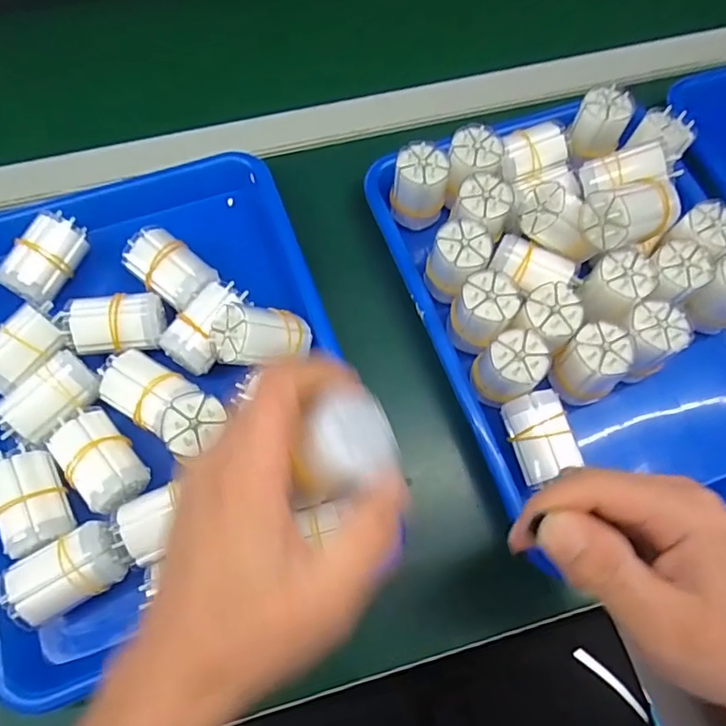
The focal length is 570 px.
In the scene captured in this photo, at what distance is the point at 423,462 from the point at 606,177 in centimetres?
24.1

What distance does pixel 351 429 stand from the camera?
0.224 m

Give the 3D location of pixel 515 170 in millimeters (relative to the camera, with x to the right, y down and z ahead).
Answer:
(118, -149, 439)

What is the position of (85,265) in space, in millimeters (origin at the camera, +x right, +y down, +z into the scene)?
(-211, -74, 431)

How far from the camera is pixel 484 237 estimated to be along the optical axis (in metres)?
0.381

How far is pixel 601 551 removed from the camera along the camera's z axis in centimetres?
22.6

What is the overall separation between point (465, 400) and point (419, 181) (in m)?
0.156

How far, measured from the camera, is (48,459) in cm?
35.3

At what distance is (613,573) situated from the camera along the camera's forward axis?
223 mm

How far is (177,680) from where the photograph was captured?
8.12 inches

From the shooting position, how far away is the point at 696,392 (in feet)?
1.376

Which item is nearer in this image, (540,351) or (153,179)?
(540,351)

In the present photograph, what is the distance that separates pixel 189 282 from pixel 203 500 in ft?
0.693

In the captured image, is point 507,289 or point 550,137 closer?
point 507,289

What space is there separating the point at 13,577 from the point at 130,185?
0.915ft

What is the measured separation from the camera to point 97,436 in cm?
35.0

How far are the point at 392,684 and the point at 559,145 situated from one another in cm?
47.5

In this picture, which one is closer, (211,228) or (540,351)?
(540,351)

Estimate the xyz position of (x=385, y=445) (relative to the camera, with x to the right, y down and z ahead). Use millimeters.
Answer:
(9, 34, 231)

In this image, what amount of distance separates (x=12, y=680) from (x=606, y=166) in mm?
495

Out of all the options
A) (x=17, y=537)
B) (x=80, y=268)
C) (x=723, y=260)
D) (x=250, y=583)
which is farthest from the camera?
(x=80, y=268)

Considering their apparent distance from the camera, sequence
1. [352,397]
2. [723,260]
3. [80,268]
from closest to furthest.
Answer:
1. [352,397]
2. [723,260]
3. [80,268]

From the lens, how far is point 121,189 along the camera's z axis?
42.6cm
